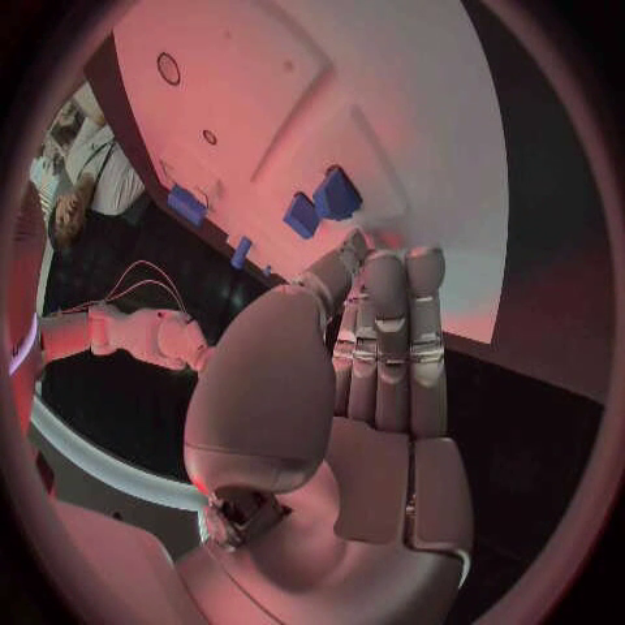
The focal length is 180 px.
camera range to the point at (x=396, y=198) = 78 mm.
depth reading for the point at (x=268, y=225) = 186 mm.
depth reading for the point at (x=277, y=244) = 217 mm.
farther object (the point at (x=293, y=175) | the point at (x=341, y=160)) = The point at (x=293, y=175).
